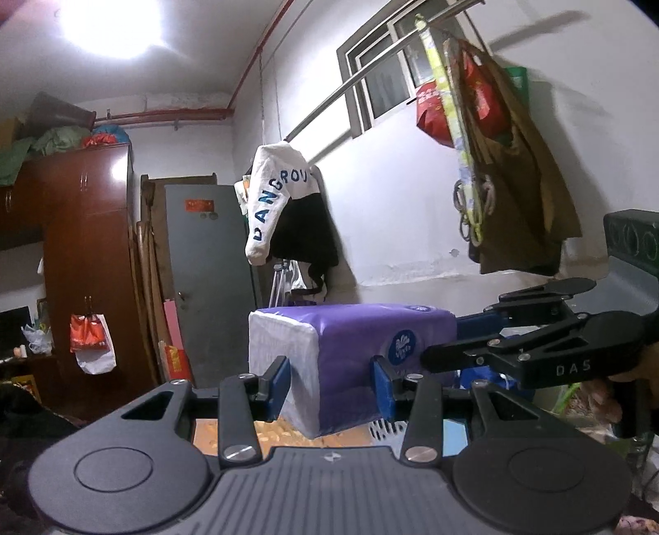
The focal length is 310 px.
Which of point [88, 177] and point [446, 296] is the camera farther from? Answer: Point [88, 177].
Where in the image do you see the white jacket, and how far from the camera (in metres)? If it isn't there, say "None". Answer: [276, 197], 1.3 metres
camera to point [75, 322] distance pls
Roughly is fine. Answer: 1.7 metres.
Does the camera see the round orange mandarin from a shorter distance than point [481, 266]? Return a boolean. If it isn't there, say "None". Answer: None
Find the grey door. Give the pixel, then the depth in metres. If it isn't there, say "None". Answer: [210, 280], 2.5 metres
